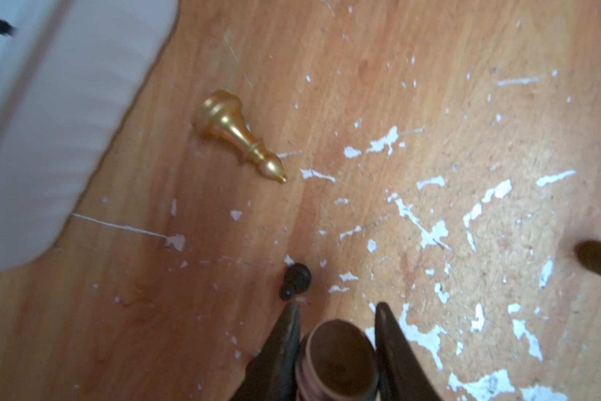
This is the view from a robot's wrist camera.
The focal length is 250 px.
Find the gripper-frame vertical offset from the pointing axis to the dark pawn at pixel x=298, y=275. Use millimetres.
down by 20 millimetres

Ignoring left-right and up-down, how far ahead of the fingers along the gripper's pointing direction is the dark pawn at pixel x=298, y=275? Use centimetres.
approximately 3.7 centimetres

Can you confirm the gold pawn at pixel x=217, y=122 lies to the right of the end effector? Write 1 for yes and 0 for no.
0

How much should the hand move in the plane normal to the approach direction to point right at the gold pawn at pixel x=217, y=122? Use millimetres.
left by 63 millimetres and up by 53 millimetres

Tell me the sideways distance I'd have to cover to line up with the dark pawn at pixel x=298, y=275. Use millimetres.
left by 22 millimetres

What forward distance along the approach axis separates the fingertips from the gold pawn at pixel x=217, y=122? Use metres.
approximately 0.065 metres

